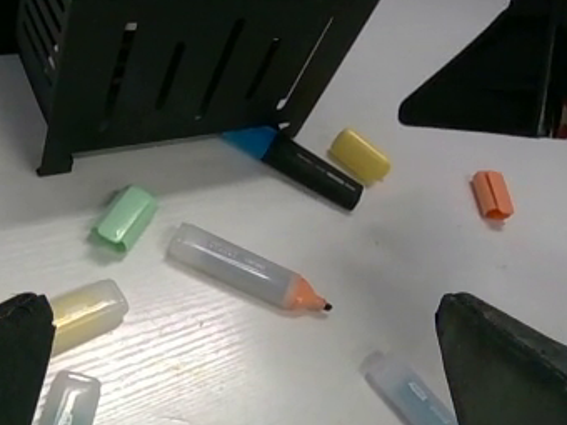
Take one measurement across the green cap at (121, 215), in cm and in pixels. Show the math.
Physical span ≈ 2.3 cm
Edges: (109, 207), (143, 230)
Apparent span = √((143 - 109)² + (230 - 207)²) = 41 px
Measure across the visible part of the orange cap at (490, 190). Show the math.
Physical span ≈ 4.1 cm
Edges: (484, 171), (500, 219)
Apparent span = √((500 - 484)² + (219 - 171)²) = 51 px
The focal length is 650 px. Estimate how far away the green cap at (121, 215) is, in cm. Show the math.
Depth = focal length × physical span / apparent span = 650 × 2.3 / 41 = 36.5 cm
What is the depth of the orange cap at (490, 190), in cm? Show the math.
Depth = focal length × physical span / apparent span = 650 × 4.1 / 51 = 52.3 cm
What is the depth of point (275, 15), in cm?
35.0
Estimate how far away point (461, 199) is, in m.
0.509
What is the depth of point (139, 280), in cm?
36.0
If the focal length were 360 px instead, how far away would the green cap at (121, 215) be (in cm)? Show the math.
Depth = focal length × physical span / apparent span = 360 × 2.3 / 41 = 20.2 cm
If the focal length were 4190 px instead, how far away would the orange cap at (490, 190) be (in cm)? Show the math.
Depth = focal length × physical span / apparent span = 4190 × 4.1 / 51 = 336.8 cm
